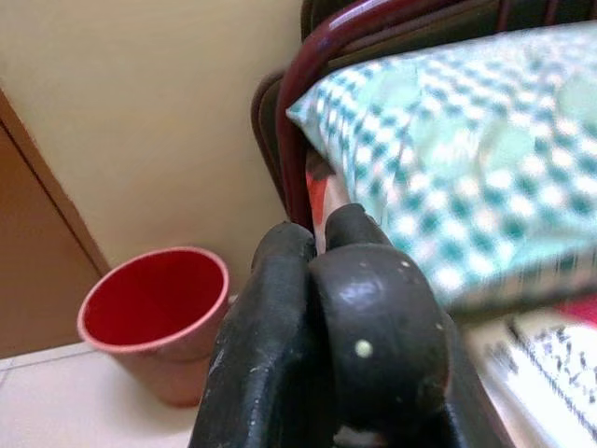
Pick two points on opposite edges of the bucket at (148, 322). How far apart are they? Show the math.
Physical size ≈ 27.1 cm
Edges: (133, 375), (171, 248)
Size in the image = sqrt((171 - 133)^2 + (375 - 248)^2) = 133 px
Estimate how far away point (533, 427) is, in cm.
24.4
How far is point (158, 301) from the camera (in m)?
0.914
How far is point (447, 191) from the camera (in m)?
0.288
